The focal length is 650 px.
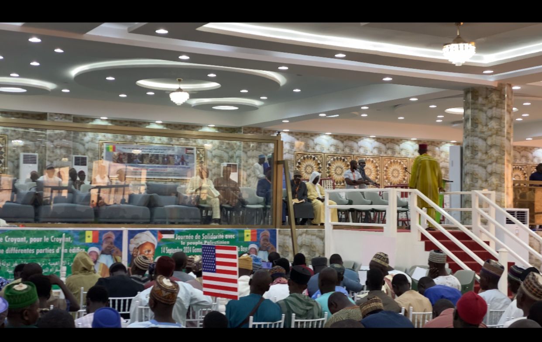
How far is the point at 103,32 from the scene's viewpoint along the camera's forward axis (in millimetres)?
9547

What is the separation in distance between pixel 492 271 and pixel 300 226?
23.8ft

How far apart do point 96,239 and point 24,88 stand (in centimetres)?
632

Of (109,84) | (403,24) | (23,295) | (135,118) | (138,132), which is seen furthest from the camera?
(135,118)

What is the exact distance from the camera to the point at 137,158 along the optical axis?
37.3ft

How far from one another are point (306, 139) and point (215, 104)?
16.1 ft

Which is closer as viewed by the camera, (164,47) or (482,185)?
(164,47)

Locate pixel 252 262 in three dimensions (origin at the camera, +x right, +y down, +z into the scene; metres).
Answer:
(-0.22, 1.07, 7.61)

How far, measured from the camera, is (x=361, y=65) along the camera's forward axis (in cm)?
1154

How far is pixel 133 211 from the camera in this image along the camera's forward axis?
1130cm

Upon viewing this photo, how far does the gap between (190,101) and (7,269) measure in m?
8.28

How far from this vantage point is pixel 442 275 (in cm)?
727

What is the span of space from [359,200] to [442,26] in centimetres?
634

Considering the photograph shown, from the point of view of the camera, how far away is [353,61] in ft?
37.8

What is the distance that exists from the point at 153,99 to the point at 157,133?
19.2 ft

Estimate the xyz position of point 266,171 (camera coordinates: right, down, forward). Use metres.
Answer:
(-0.08, 0.02, 12.34)

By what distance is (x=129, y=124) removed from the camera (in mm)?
18531

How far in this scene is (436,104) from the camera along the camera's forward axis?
16219 mm

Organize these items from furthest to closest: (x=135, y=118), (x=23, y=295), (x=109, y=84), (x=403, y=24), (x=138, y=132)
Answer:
(x=135, y=118) > (x=109, y=84) > (x=138, y=132) > (x=403, y=24) > (x=23, y=295)

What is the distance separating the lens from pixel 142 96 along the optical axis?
1623 centimetres

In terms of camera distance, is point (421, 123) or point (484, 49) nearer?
point (484, 49)

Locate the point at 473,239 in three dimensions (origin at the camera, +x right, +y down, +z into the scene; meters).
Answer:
(3.25, 1.10, 10.50)

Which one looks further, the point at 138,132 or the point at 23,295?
the point at 138,132
